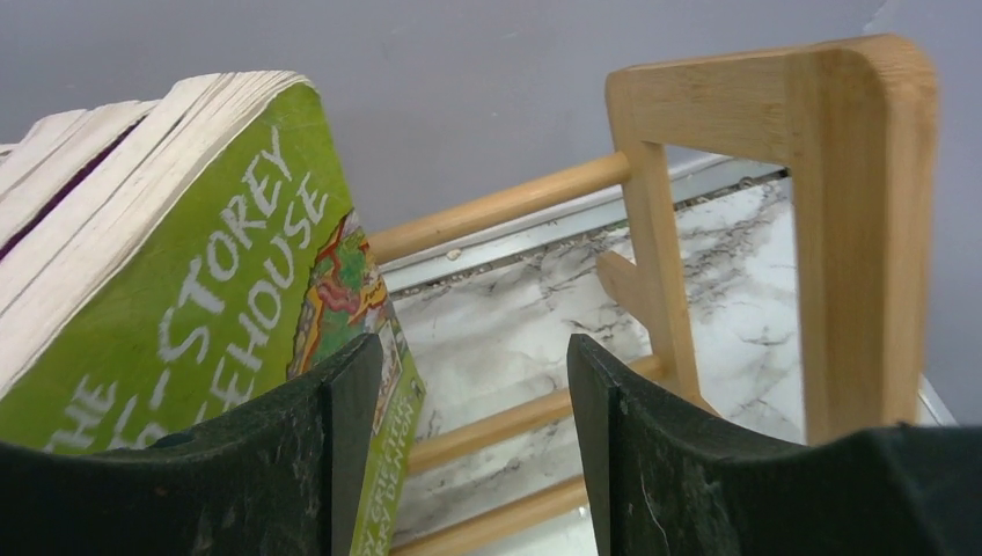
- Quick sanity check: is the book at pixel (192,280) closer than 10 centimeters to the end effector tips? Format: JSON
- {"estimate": true}
